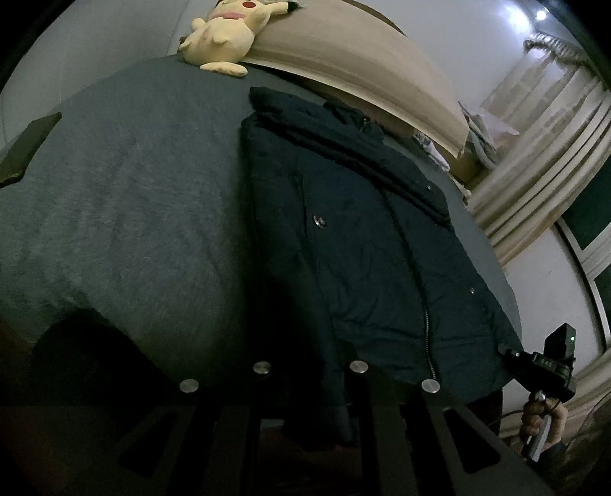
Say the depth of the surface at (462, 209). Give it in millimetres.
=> 736 millimetres or so.
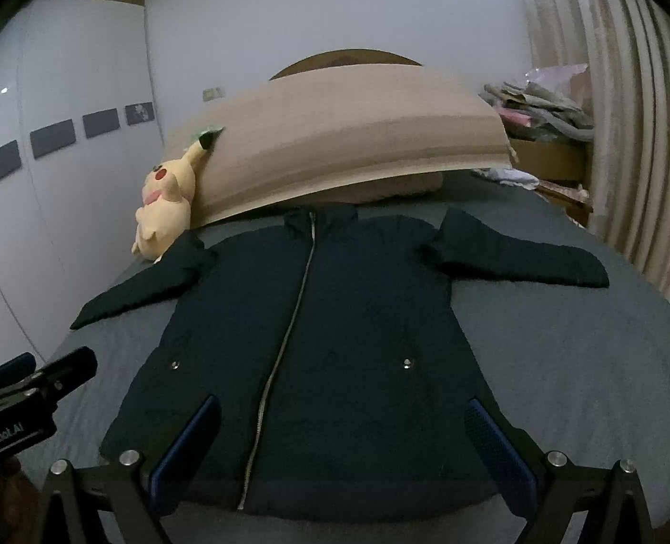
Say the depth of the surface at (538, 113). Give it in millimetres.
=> 1048 millimetres or so.
